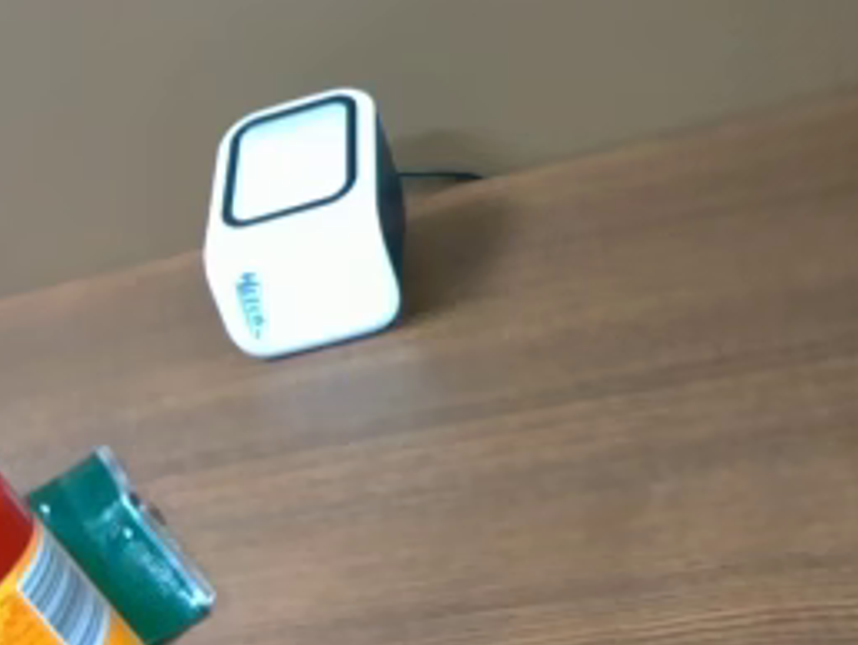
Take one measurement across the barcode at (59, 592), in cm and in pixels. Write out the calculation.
True size ≈ 2.6 cm
Edge pixels: (33, 561), (101, 643)
Size in the image = √((101 - 33)² + (643 - 561)²) = 107 px
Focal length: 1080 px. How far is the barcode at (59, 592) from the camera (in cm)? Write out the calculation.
Distance from the camera = focal length × true size / size in the image = 1080 × 2.6 / 107 = 26.2 cm
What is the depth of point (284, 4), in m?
0.60
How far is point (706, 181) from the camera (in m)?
0.56
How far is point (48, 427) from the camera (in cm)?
54.0
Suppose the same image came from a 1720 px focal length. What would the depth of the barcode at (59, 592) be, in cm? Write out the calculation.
Distance from the camera = focal length × true size / size in the image = 1720 × 2.6 / 107 = 41.8 cm
